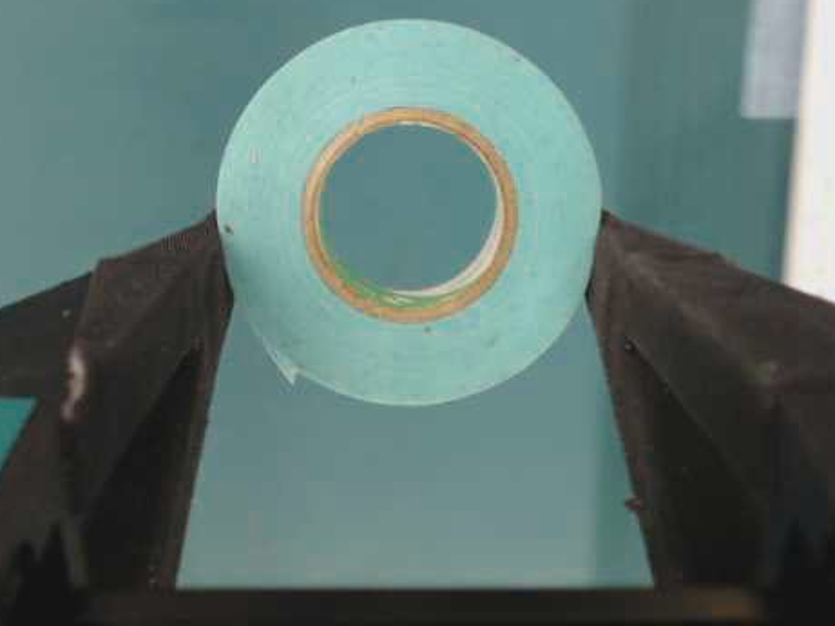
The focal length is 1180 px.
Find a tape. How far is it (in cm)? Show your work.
Location: (379, 344)
Edge pixels: (409, 20), (409, 404)
Size in the image = 404 − 20 = 384 px
Physical size ≈ 5.2 cm
Distance = focal length × physical size / size in the image = 1180 × 5.2 / 384 = 16.0 cm
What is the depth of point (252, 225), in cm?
15.8
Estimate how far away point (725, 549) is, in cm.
11.4
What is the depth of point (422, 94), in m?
0.157
